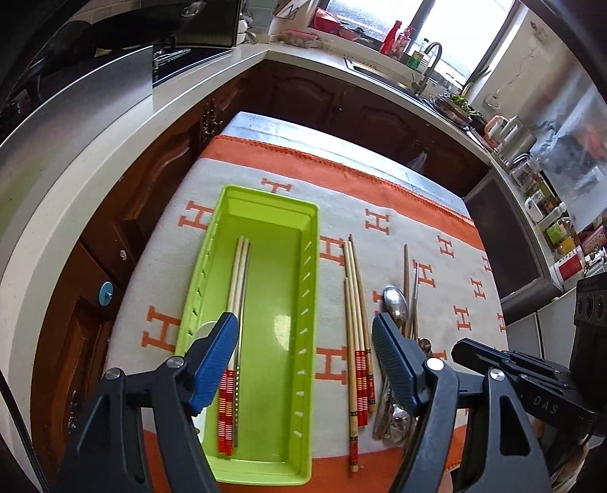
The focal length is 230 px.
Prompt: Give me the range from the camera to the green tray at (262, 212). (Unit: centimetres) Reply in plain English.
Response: It's about 28.7 cm away.

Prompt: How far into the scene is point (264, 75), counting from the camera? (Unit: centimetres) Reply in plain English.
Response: Point (264, 75) sits about 65.4 cm away.

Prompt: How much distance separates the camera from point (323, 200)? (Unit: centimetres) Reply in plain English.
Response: Approximately 35.6 cm.

